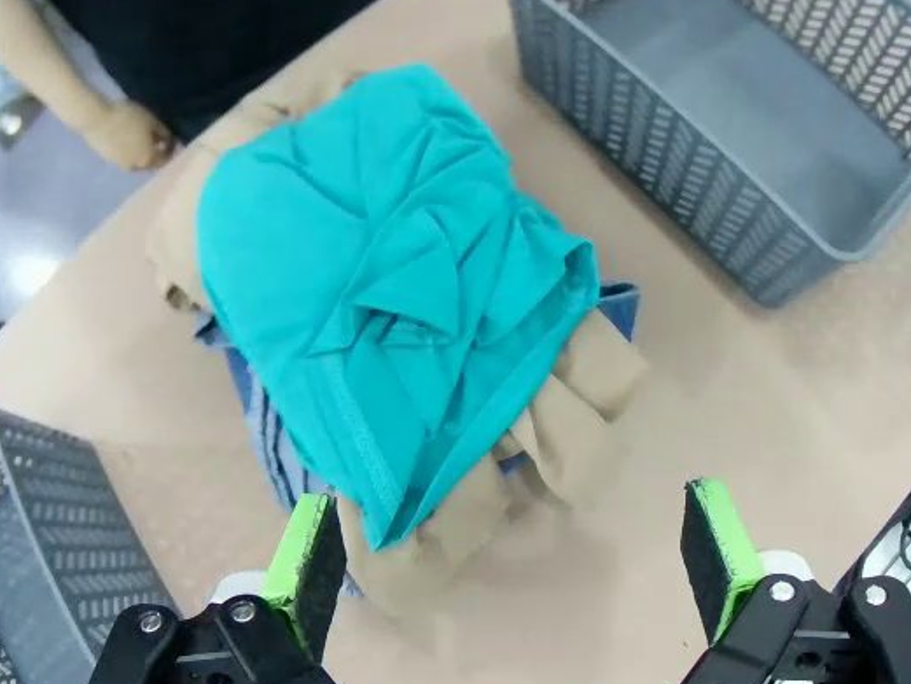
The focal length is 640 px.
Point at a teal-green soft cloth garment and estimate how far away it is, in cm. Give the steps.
Position in the image: (401, 296)
Opposite edges: (256, 140), (508, 427)
Size in pixels = sqrt((508 - 256)^2 + (427 - 140)^2) = 382 px
Real size ≈ 19.1 cm
Depth = focal length * real size / size in pixels = 640 * 19.1 / 382 = 32.0 cm
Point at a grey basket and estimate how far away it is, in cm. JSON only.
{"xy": [770, 91], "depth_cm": 46.2}
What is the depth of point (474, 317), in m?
0.304
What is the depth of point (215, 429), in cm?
42.5
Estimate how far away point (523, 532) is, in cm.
38.7
